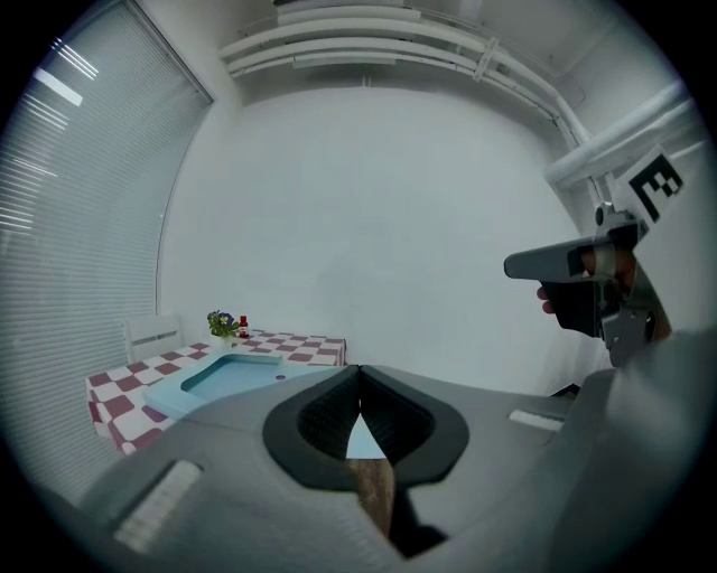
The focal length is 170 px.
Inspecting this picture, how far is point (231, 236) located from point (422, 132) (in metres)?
1.404

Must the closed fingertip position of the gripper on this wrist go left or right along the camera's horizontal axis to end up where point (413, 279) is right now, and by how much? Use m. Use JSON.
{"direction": "right", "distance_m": 0.281}

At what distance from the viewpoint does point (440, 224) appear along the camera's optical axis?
0.849 meters

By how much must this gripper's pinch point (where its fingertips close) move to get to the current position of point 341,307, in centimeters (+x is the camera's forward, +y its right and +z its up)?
(73.6, -9.3, -6.2)

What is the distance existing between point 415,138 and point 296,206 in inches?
34.76

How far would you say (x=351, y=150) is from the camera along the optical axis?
0.868 metres

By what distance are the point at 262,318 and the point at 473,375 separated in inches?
49.72

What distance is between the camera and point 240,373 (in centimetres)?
39.7

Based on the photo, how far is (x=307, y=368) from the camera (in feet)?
1.574

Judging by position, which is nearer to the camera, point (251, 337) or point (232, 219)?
point (251, 337)

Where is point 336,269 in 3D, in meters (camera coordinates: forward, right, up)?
(0.851, -0.108, 0.078)

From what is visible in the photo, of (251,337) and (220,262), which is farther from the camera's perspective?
(220,262)

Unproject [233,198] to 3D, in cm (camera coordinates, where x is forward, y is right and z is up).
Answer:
(86.4, -78.9, 54.7)

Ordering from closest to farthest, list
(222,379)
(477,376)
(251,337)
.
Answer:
1. (222,379)
2. (251,337)
3. (477,376)

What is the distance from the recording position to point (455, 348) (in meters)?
0.831

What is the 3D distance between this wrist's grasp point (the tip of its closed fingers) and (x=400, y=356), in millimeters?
825

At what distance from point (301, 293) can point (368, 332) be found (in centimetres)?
39.5

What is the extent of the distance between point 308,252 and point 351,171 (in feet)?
1.729

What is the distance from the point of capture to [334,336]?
841mm

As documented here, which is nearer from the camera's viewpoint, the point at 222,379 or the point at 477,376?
the point at 222,379

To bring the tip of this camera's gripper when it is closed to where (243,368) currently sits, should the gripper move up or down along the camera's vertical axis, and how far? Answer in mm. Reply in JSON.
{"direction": "down", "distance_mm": 203}

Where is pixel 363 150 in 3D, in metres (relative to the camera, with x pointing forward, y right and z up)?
(0.867, 0.034, 0.813)

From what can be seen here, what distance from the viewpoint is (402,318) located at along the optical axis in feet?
2.760

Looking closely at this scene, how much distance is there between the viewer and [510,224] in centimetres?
84.0

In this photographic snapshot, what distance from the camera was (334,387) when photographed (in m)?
0.080

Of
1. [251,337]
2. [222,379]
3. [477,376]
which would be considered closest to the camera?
[222,379]

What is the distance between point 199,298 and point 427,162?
1658mm
